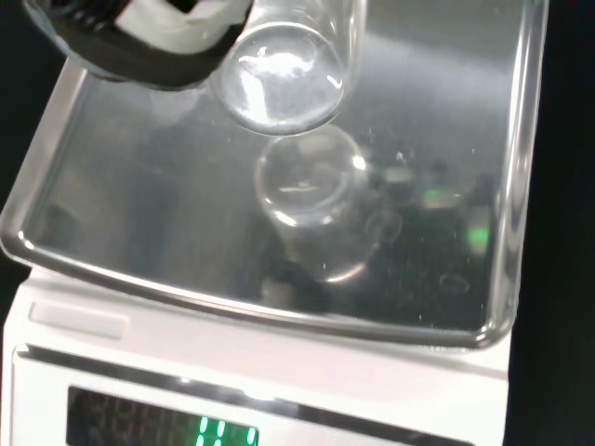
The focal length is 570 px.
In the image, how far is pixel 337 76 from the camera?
0.734 ft

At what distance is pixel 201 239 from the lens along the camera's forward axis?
20.9 centimetres

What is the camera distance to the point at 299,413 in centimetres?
20.0

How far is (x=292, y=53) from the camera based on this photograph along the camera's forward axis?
22.6 cm

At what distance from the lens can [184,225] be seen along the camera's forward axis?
0.211 m

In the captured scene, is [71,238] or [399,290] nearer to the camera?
[399,290]

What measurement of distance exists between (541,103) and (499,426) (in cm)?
15.2

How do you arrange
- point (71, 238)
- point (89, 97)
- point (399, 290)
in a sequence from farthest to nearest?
point (89, 97) → point (71, 238) → point (399, 290)

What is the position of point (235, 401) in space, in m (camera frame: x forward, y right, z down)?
(0.204, -0.023, 0.064)

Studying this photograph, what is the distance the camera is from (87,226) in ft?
0.705

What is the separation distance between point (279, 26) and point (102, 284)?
4.75 inches

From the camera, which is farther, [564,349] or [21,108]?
[21,108]

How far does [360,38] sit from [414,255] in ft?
0.305

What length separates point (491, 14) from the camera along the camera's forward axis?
8.82 inches

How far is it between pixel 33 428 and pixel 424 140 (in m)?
0.184

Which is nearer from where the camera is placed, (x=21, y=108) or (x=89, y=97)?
(x=89, y=97)

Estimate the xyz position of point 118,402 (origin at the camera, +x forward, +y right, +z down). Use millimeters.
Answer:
(212, -67, 66)

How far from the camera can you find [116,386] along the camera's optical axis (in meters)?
0.212

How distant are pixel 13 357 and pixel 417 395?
0.497 feet

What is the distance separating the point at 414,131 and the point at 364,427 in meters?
0.108

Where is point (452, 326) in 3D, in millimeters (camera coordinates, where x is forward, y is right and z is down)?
(184, 49, 33)

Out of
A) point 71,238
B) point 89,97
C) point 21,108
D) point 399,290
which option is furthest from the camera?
point 21,108

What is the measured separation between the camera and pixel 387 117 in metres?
0.217
